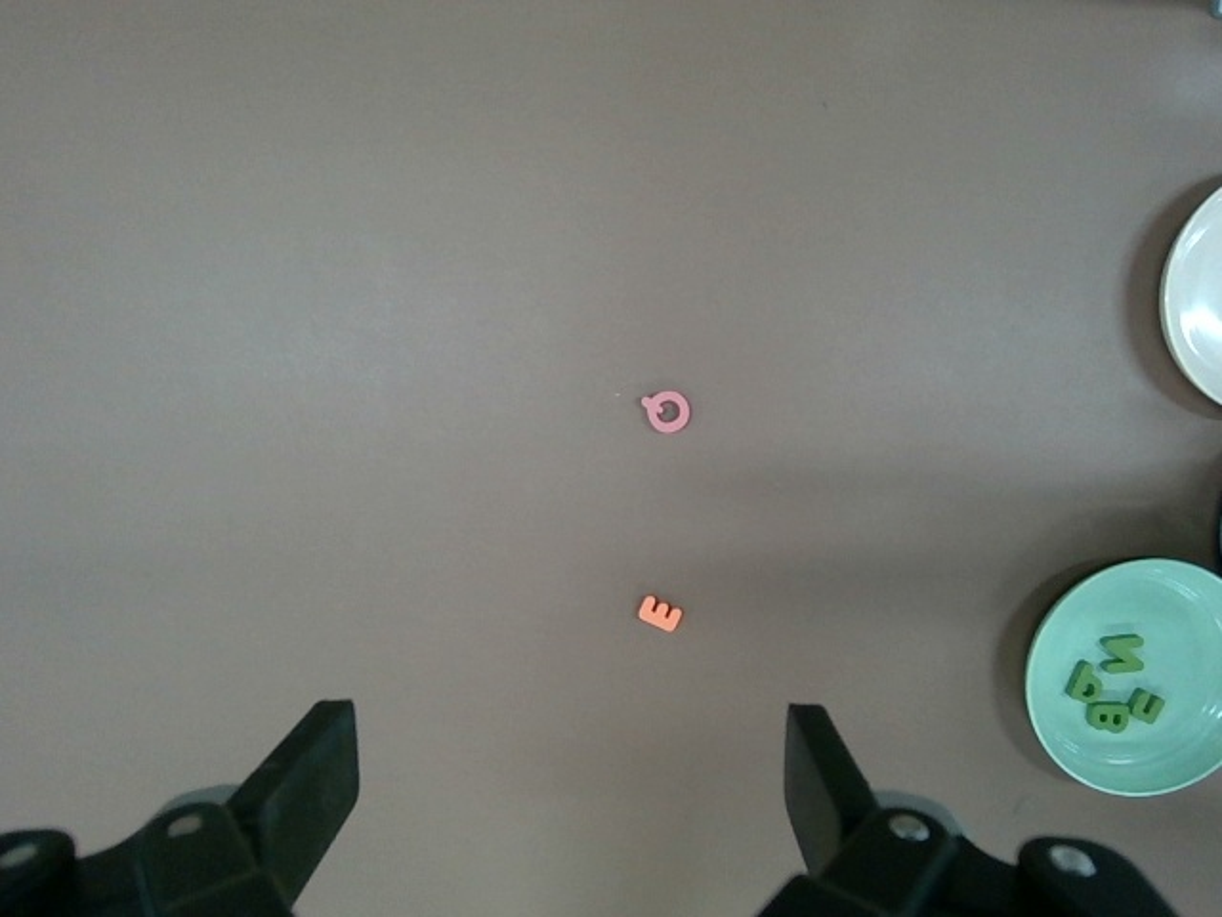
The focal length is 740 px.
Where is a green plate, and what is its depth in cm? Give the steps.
Pixel: (1165, 602)
Edges: (1123, 564), (1123, 793)
Apparent size = 793 - 564 = 229 px
True size ≈ 19.2 cm
Distance = focal length · true size / apparent size = 740 · 19.2 / 229 = 62.0 cm
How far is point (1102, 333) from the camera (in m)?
0.598
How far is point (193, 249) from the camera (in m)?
0.572
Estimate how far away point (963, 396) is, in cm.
60.0
